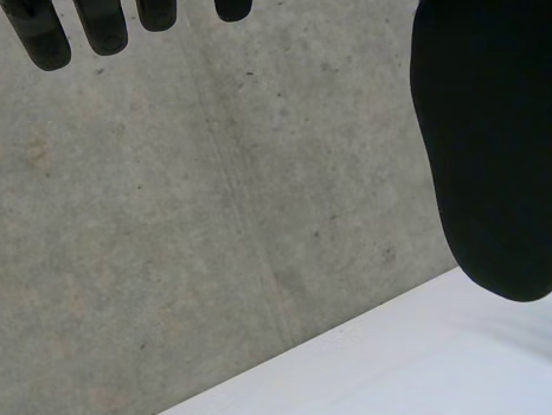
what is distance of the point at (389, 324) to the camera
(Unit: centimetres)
Its depth is about 73.7 centimetres.
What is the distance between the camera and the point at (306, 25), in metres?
About 0.728 metres from the camera.
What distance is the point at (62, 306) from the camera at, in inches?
Somewhere near 24.6 inches.
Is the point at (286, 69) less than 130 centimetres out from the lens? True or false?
True
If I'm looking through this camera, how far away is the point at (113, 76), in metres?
I'd say 0.631 metres.
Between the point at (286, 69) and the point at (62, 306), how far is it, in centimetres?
Roughly 47.8 centimetres in a straight line.
